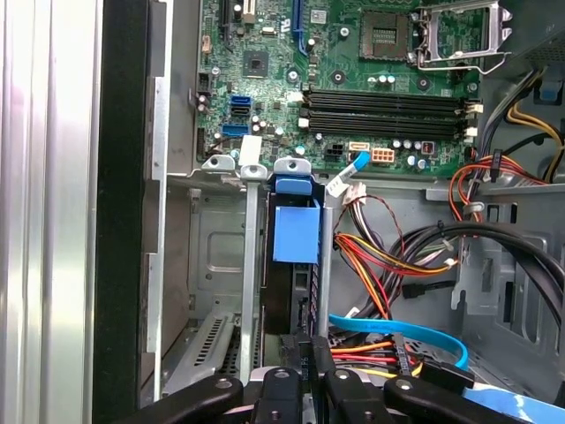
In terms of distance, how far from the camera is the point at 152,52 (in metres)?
0.15

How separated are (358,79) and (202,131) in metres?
0.14

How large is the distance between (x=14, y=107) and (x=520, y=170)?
0.43 m

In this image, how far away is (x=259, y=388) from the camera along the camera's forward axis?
10.7cm

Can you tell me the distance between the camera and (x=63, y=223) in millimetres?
317

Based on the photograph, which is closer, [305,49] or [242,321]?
[242,321]

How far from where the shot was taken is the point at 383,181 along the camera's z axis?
31.5 cm

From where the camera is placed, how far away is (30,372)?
0.32 meters

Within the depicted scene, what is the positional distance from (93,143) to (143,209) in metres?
0.21

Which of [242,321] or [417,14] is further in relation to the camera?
[417,14]

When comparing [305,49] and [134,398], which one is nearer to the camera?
[134,398]

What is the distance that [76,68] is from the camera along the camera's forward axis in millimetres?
312

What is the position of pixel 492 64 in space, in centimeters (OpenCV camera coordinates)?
(17.4, -12.6, 28.7)

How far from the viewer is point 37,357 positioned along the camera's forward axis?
319 mm

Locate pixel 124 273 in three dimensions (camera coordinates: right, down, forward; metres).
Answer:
(-0.066, 0.024, 0.146)

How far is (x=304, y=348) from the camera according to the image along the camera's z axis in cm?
14.5

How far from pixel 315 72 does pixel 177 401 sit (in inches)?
10.88

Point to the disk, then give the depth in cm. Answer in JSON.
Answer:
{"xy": [295, 238], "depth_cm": 16.4}
